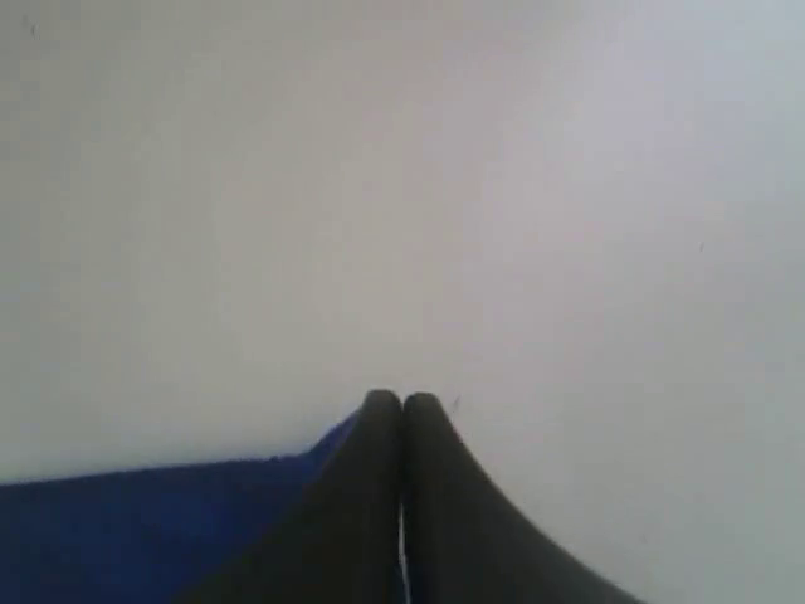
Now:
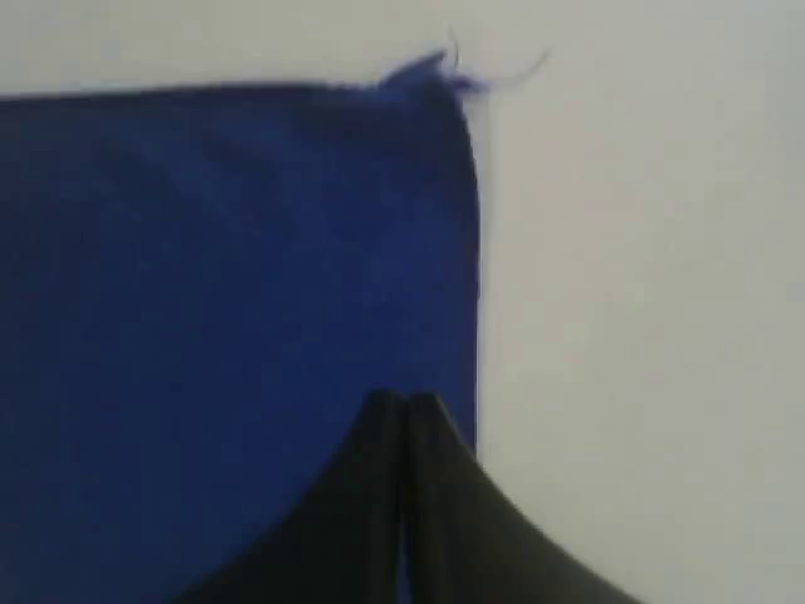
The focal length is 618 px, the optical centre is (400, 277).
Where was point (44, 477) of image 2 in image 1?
out of view
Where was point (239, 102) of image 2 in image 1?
[171, 484]
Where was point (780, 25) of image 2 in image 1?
[657, 400]
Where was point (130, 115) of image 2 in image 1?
[53, 503]
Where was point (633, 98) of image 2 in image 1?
[546, 467]
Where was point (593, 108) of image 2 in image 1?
[512, 478]
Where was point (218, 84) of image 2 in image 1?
[151, 466]
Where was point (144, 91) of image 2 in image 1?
[72, 476]
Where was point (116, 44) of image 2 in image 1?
[50, 430]
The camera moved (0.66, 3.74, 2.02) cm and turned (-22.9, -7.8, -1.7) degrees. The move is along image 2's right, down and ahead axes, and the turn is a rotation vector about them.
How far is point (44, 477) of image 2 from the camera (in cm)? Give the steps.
Match in image 1: out of view, so can't triangulate
Depth by eye: about 21.5 cm
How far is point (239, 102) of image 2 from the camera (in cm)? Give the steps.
Match in image 1: (171, 484)
Lens distortion: small
Corrected for the turn = (171, 484) rotated by (22.9, 7.8, 1.7) degrees = (270, 221)
Disparity in y = 221 - 102 = 119 px
Pixels from centre = 221 - 277 = -56 px
Depth = (focal length * move down - pixels from centre * move ahead) / disparity = (618 * 3.74 - (-56) * 2.02) / 119 = (2311.32 - (-113.12)) / 119 = 2424.44 / 119 = 20.4 cm
